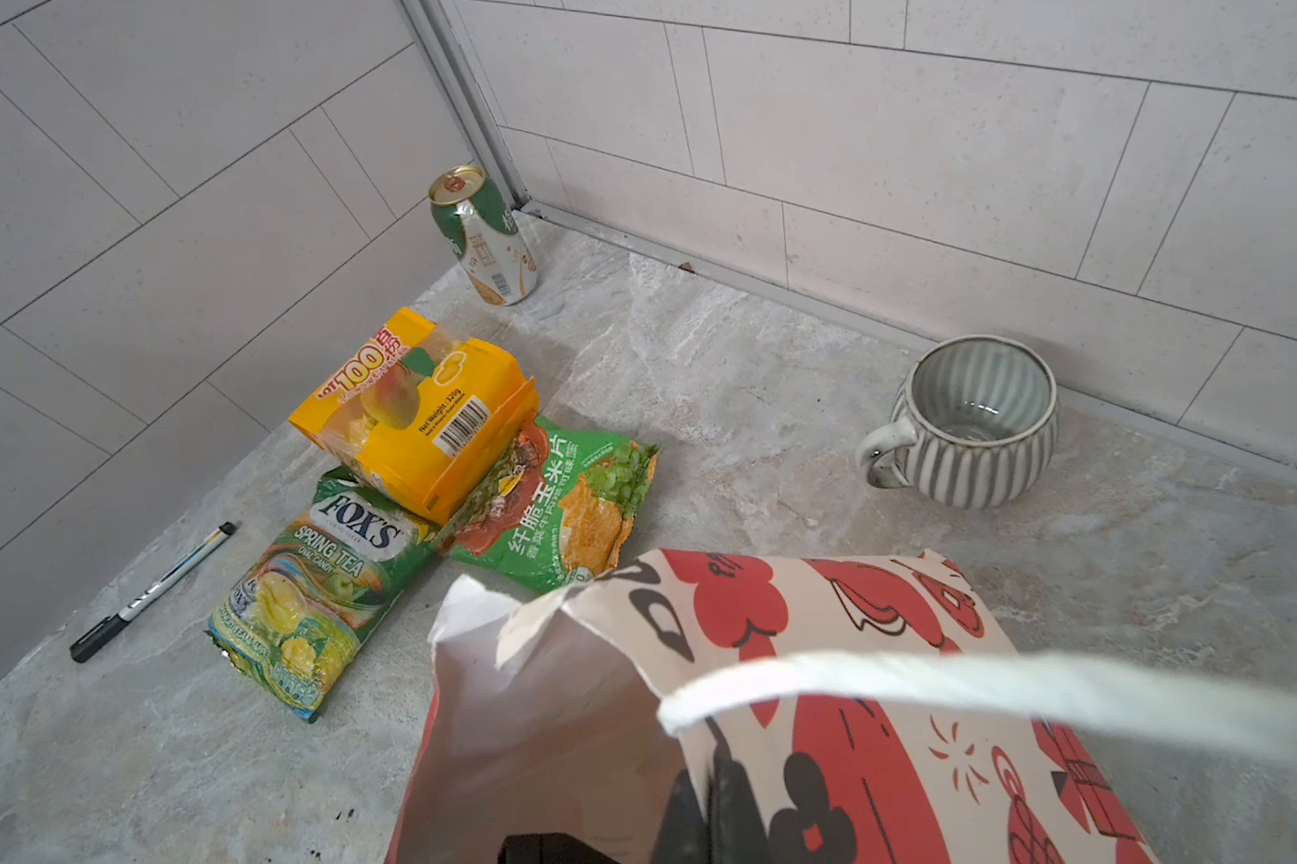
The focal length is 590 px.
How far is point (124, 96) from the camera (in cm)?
47.6
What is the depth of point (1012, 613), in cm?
36.9
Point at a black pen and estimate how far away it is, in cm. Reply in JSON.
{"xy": [103, 632], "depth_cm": 49.0}
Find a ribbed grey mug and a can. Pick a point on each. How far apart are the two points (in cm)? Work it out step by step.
Ribbed grey mug: at (965, 445), depth ≈ 34.9 cm
Can: at (467, 207), depth ≈ 53.3 cm
Difference across the image ≈ 42.3 cm
Depth difference = 53.3 - 34.9 = 18.4 cm
Straight-line distance = √(difference across the image² + depth difference²) = √(42.3² + 18.4²) = 46.1 cm
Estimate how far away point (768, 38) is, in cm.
41.7
